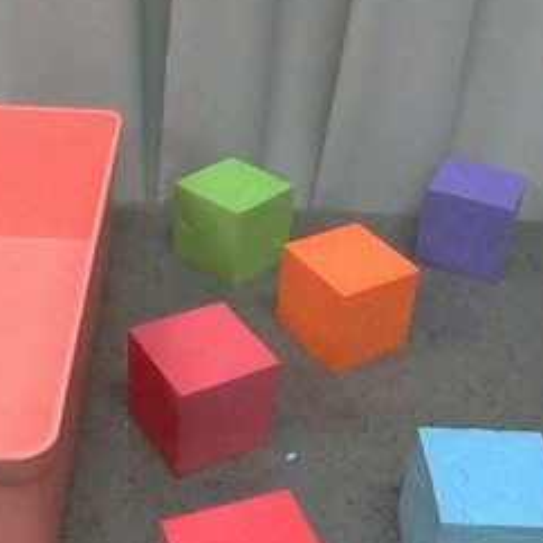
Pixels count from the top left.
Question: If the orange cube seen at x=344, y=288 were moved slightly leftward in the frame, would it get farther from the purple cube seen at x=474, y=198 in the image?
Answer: yes

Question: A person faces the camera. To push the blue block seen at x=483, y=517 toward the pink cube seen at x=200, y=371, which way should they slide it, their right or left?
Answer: right

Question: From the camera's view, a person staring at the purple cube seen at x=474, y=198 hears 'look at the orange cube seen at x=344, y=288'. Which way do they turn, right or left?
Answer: left

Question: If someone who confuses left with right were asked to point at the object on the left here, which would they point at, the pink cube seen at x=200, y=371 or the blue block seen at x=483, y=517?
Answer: the blue block

